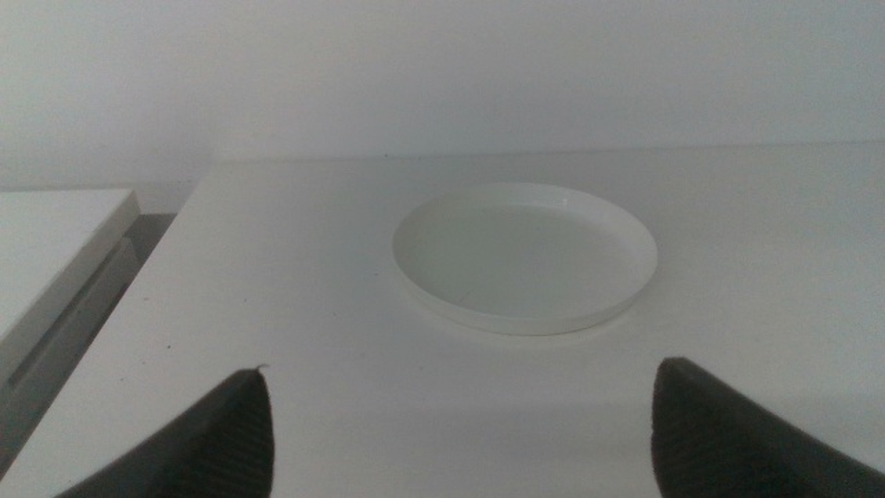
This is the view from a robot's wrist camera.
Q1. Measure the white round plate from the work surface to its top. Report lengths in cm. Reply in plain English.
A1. Its top is 1.8cm up.

